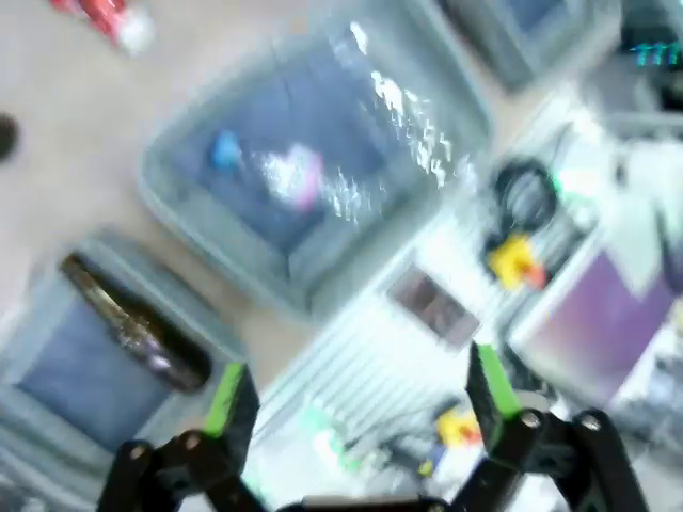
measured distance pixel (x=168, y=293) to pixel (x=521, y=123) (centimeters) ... 48
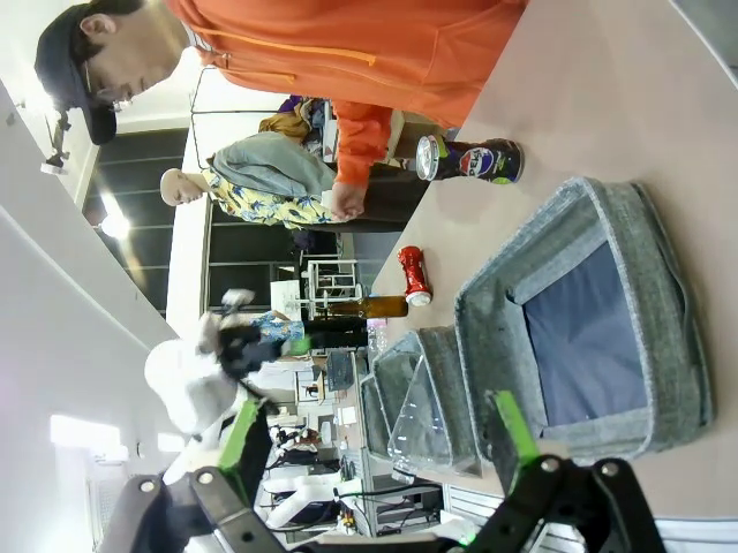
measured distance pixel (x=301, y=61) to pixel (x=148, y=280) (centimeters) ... 503
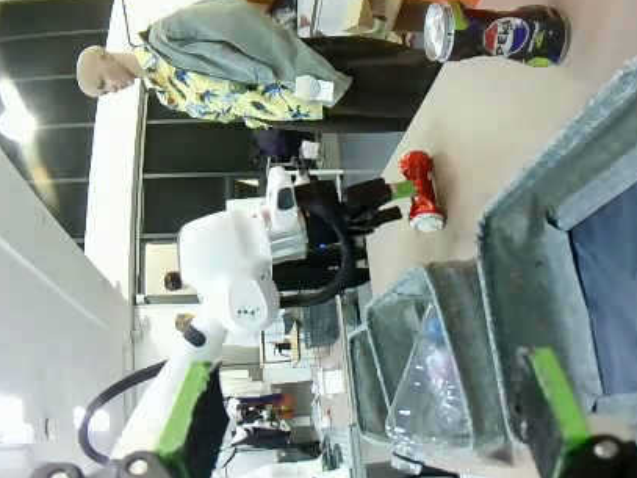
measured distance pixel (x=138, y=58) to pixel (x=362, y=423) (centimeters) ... 131
